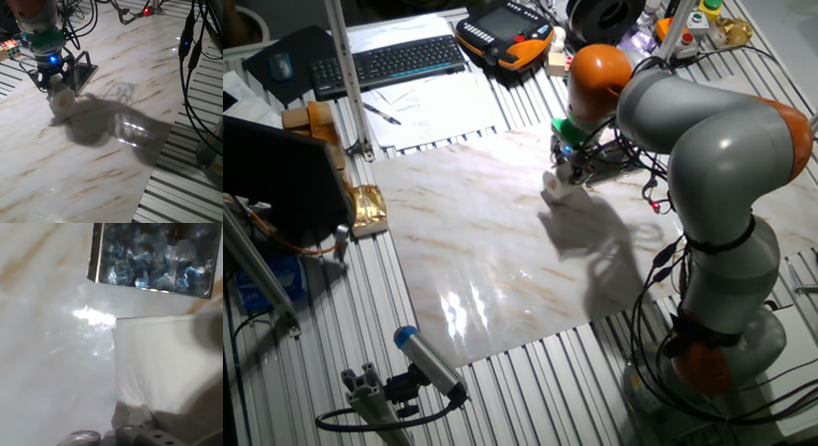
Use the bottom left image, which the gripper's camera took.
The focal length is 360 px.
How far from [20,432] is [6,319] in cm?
9.5

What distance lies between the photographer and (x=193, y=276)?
28.6cm

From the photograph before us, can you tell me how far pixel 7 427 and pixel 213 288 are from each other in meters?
0.205

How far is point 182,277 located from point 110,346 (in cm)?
8.2

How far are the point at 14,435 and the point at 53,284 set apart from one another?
0.426 ft

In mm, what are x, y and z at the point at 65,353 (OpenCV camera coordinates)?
(-38, 16, 302)

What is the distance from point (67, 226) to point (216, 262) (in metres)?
0.124

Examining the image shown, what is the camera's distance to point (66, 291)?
30.1 cm

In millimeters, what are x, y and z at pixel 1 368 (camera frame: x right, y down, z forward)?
(-92, 28, 307)

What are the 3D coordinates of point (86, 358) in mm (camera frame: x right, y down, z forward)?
(-21, 20, 301)

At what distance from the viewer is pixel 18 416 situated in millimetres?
306

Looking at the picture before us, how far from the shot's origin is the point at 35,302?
0.304 m

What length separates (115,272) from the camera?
0.294 m

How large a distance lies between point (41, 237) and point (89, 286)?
57 mm

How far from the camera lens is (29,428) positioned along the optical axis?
0.305m

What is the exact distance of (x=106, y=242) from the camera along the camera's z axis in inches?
11.55

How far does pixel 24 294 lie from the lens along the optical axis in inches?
11.98

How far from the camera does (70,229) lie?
0.983 feet
